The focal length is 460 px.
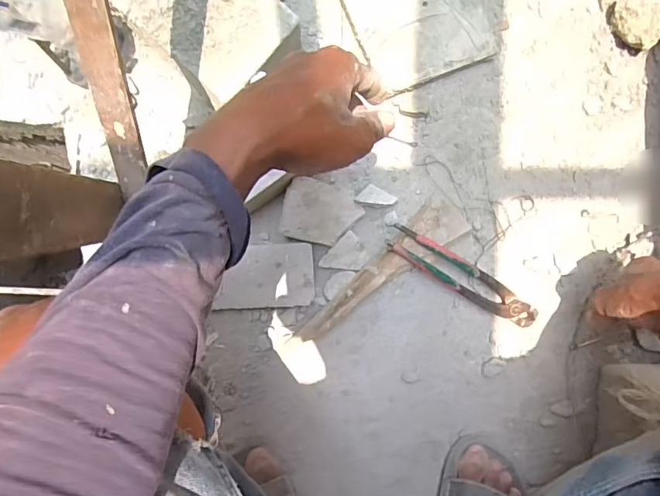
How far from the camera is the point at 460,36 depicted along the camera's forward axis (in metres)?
0.573

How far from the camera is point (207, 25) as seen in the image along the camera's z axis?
0.503 meters

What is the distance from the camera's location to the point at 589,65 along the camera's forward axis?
59.8cm

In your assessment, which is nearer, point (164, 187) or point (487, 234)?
point (164, 187)

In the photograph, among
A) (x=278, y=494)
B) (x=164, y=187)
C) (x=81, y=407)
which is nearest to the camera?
(x=81, y=407)

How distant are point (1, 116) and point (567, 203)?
73.1 cm

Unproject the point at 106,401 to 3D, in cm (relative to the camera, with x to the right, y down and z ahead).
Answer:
(-9.9, 6.8, 20.5)

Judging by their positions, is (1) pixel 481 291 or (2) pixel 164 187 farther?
(1) pixel 481 291

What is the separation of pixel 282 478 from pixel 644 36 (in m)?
0.698

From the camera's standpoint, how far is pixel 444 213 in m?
0.567

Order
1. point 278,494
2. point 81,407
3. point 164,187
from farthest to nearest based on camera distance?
point 278,494, point 164,187, point 81,407

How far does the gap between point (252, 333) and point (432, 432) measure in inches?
10.45

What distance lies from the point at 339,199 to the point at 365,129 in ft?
0.891

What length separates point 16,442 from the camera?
188 mm

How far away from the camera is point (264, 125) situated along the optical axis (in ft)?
0.802

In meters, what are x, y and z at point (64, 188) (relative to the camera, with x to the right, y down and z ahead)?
(-0.178, -0.040, 0.310)

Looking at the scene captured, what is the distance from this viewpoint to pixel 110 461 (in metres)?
0.203

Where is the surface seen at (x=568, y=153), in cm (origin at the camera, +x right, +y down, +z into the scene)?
(30.9, -12.2, 59.9)

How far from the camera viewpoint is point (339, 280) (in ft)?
1.911

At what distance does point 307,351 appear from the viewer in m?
0.585

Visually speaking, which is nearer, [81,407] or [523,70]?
[81,407]

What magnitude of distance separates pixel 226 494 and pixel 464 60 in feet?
1.765

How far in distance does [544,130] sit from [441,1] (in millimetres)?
208
